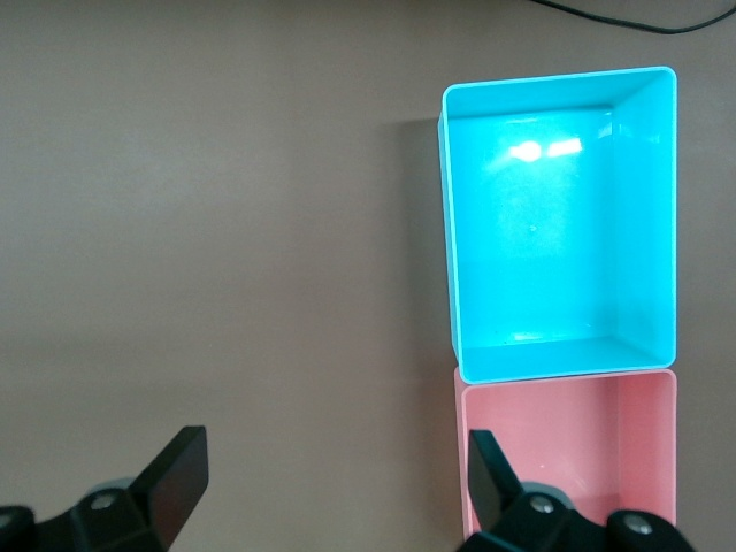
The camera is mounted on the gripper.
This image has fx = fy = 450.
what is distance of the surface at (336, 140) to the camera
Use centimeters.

55.5 cm.

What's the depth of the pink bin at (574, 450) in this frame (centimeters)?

59.8 cm.

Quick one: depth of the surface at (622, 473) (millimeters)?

596 mm.

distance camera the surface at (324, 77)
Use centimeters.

54.6 cm.

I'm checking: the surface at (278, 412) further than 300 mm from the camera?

Yes.

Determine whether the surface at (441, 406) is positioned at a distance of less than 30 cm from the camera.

No.

